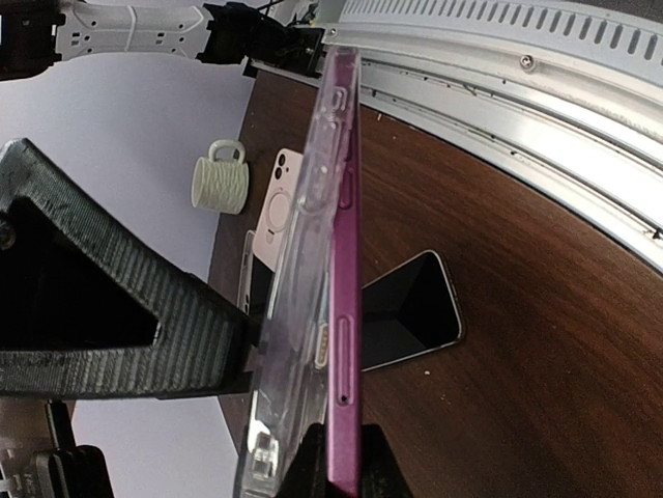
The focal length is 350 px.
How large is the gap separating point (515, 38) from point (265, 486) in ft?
0.893

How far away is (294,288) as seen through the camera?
7.6cm

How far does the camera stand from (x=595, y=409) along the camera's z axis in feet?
0.485

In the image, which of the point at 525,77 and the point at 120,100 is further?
the point at 120,100

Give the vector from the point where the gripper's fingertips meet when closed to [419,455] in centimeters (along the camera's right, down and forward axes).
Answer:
(6.4, 11.0, 16.1)

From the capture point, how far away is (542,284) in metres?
0.183

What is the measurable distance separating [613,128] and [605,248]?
0.067 meters

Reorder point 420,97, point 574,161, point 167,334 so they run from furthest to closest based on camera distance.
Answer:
point 420,97, point 574,161, point 167,334

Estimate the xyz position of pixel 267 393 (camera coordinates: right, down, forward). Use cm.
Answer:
(-1.5, 2.8, 6.9)

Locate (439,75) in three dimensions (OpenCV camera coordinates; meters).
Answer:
(0.080, -0.148, 0.247)

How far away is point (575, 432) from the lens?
0.510ft

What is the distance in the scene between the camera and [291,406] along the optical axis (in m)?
0.068

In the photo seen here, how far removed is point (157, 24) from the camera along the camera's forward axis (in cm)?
31.0

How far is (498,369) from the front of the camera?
0.205m

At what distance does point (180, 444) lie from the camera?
644 millimetres

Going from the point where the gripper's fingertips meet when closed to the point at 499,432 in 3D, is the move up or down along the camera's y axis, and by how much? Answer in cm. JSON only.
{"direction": "down", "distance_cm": 6.2}

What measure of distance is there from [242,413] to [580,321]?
609 mm

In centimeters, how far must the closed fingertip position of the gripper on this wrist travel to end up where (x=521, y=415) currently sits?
15.5

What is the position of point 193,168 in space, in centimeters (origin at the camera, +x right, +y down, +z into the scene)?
(-32.2, -19.9, 69.9)

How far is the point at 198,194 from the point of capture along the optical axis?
1.870 ft

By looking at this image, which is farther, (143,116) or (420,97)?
(143,116)

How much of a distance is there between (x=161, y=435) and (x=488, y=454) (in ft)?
2.354

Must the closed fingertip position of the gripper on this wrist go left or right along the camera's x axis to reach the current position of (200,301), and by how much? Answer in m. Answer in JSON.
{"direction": "left", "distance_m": 0.027}

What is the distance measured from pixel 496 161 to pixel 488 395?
0.157m

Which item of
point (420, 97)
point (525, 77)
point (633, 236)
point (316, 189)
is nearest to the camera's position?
point (316, 189)

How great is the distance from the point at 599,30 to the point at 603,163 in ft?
0.279

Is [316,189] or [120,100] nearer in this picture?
[316,189]
